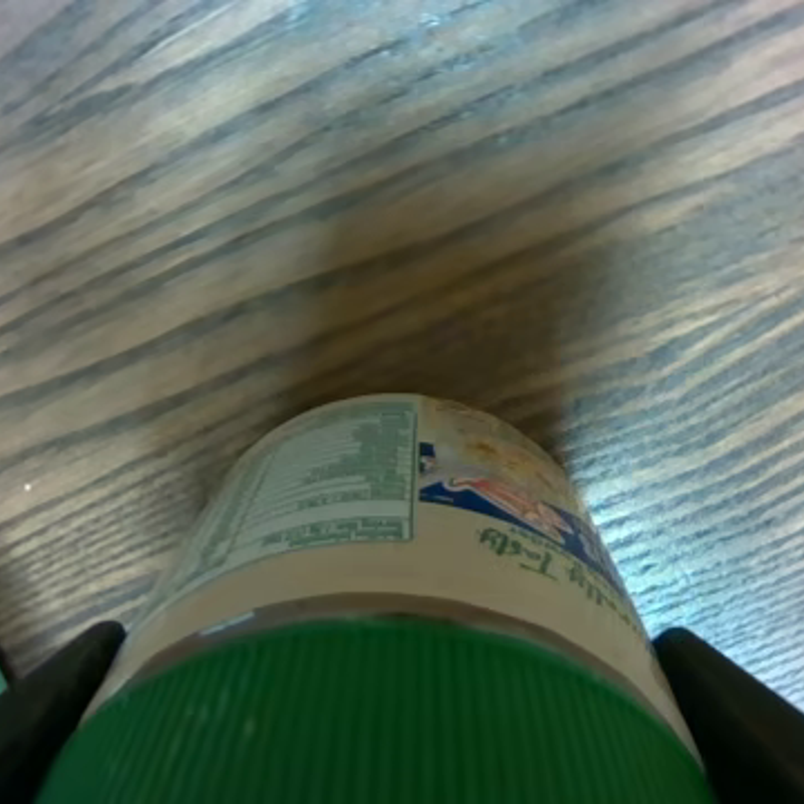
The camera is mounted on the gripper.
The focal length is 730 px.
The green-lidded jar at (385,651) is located 34 millimetres from the end effector's fingertips.
